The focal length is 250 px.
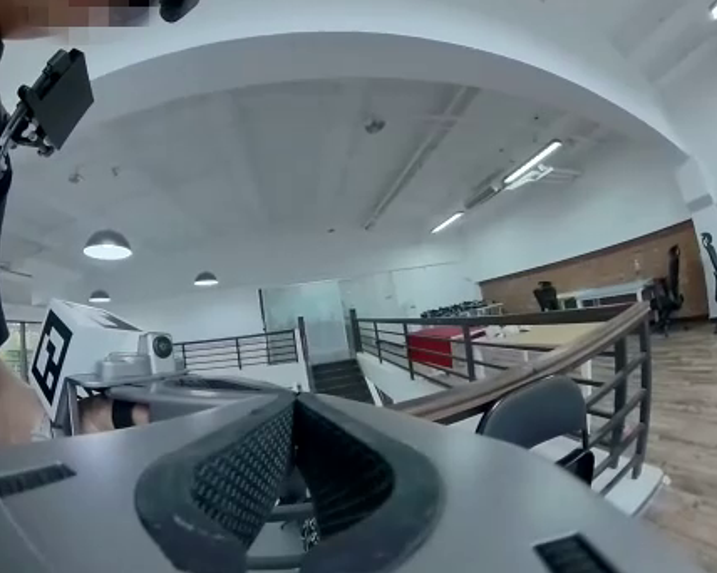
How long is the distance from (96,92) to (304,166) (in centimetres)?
319.4

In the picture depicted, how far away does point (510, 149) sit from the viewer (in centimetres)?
376.7

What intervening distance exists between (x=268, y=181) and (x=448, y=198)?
12.629 feet

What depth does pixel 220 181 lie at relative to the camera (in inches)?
127.01

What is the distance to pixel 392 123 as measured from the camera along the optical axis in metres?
2.932

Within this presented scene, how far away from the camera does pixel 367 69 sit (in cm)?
82.9

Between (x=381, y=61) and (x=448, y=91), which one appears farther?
(x=448, y=91)

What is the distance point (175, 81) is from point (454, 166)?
4.465 m

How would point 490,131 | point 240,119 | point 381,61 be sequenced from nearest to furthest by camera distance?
point 381,61 < point 240,119 < point 490,131

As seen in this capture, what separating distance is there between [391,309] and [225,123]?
5.547 meters

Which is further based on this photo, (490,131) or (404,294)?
(404,294)

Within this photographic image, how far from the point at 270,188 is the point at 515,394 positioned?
4.147 meters

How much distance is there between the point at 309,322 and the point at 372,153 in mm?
4232

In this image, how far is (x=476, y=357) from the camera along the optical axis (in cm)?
240.4

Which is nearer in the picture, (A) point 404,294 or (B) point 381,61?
(B) point 381,61

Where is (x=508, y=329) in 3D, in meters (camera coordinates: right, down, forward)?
(1.452, 0.412, 2.373)

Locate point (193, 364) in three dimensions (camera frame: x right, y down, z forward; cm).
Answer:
(-402.3, 204.8, 531.5)

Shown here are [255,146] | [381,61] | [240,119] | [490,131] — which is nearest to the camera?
[381,61]

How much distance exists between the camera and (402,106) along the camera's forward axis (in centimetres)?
267.3

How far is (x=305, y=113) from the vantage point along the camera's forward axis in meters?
2.447

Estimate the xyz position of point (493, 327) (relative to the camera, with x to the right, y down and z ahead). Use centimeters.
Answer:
(132.1, 40.0, 243.4)

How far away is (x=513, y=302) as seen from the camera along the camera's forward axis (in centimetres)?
601.7

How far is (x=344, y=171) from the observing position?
382.5 centimetres
